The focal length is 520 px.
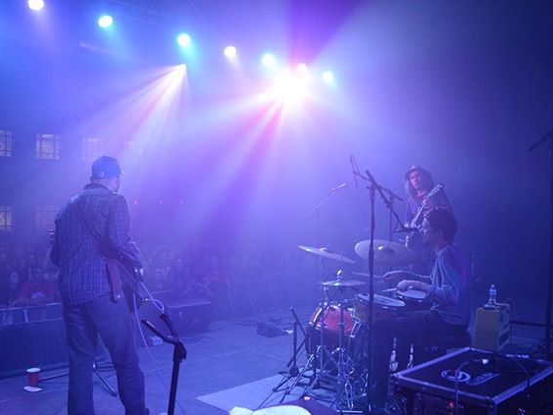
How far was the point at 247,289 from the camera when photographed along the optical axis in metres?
9.12

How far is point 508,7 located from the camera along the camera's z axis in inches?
372

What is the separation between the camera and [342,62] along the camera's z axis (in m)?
11.6

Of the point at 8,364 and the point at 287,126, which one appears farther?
the point at 287,126

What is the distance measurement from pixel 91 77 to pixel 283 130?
18.1 feet

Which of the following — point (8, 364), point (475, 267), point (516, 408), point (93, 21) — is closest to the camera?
point (516, 408)

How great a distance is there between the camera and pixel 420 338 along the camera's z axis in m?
4.17

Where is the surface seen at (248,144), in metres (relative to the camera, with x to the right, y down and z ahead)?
(-0.83, -1.86, 15.38)

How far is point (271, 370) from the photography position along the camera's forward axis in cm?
573

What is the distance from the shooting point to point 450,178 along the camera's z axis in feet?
40.7

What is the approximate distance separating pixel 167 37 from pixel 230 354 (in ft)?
23.9

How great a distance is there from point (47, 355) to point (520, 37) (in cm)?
1020

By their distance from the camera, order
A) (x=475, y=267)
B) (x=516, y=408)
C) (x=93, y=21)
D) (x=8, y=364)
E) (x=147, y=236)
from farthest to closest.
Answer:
(x=147, y=236), (x=475, y=267), (x=93, y=21), (x=8, y=364), (x=516, y=408)

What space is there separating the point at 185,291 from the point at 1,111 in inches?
385

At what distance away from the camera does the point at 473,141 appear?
11.9 m

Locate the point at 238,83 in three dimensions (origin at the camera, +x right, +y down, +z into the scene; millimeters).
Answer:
(-985, -3226, 13541)

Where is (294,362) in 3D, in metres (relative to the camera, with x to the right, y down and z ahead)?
(0.19, 1.58, 5.28)

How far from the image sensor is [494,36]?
1056cm

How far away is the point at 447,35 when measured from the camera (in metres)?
10.7

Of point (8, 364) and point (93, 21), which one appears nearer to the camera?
point (8, 364)

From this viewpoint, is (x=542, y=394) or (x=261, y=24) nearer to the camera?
(x=542, y=394)

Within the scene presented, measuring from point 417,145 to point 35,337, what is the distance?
9846 mm

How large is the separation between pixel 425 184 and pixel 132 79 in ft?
35.1
